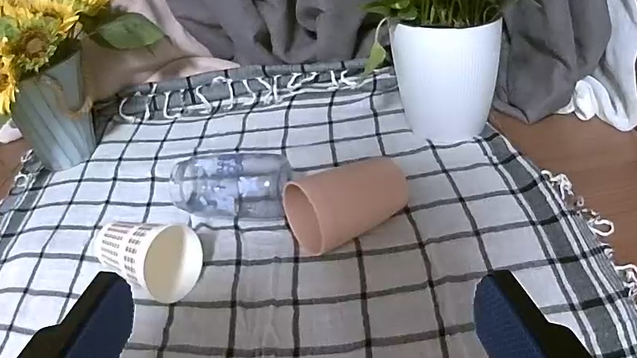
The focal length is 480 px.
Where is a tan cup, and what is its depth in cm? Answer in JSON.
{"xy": [332, 207], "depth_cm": 41.9}
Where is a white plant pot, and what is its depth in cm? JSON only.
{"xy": [445, 70], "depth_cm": 52.5}
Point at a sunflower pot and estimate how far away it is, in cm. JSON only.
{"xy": [51, 112], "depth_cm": 60.8}
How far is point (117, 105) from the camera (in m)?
0.756
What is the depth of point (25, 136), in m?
0.631
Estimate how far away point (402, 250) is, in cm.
43.8
